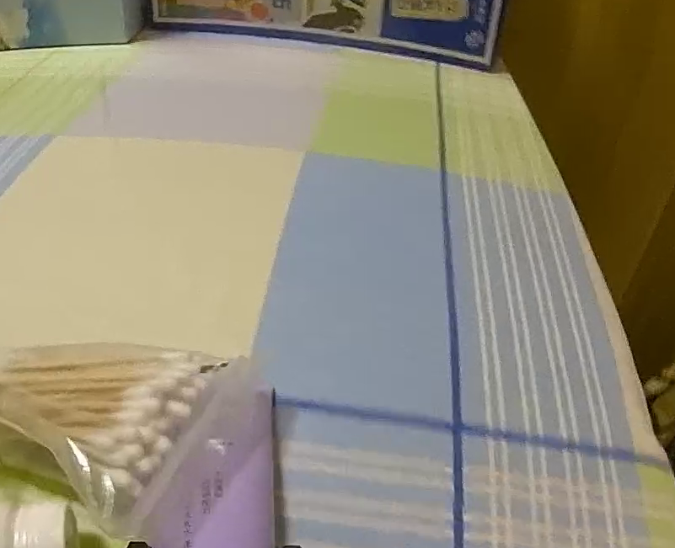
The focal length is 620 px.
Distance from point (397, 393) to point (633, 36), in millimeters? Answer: 523 mm
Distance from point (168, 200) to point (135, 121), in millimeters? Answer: 92 mm
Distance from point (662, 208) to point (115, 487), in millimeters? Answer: 709 mm
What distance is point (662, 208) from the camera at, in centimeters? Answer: 67.6 cm
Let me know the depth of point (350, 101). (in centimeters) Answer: 40.4 cm
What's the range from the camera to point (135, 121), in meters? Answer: 0.358 m
